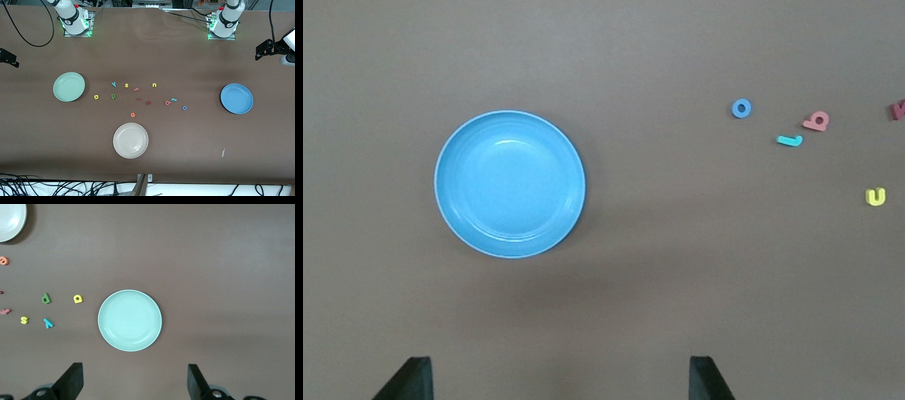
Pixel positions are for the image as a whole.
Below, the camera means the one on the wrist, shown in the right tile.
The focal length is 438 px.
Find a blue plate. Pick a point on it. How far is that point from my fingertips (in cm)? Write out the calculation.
Where the fingertips would meet: at (562, 366), depth ≈ 16.4 cm
Blue plate: at (510, 185), depth ≈ 58.9 cm
Ahead = object depth - fingertip depth = 58.9 - 16.4 = 42.5 cm
Right of the fingertips ≈ -9.7 cm
Down from the fingertips ≈ -8.3 cm
Straight-line distance = sqrt(ahead^2 + right^2 + down^2) = sqrt(42.5^2 + (-9.7)^2 + (-8.3)^2) = 44.4 cm
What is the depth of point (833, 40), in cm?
57.0
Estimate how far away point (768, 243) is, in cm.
62.3
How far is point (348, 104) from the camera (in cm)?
56.8
